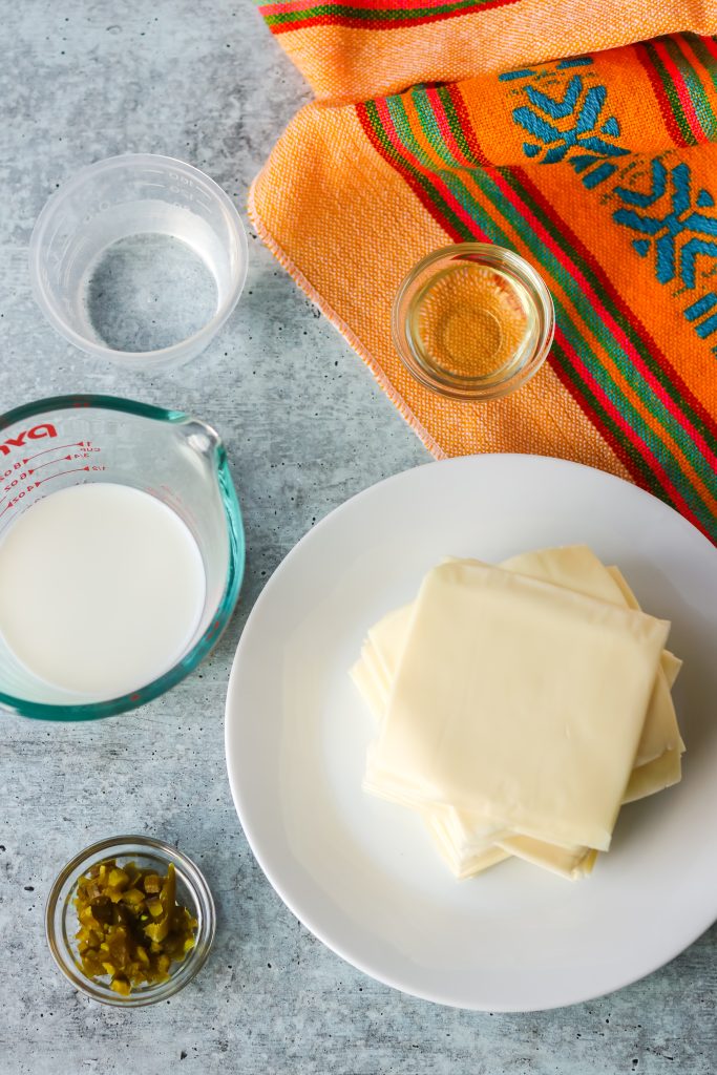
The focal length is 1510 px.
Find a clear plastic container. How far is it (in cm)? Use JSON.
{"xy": [138, 261], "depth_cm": 56.1}
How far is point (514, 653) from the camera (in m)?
0.486
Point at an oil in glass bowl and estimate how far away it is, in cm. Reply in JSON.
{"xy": [472, 320], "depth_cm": 55.2}
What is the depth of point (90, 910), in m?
0.534
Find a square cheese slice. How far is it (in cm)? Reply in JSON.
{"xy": [520, 703], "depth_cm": 48.5}
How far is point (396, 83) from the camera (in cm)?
54.2
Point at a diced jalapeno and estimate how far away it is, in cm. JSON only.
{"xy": [130, 925], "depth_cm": 53.8}
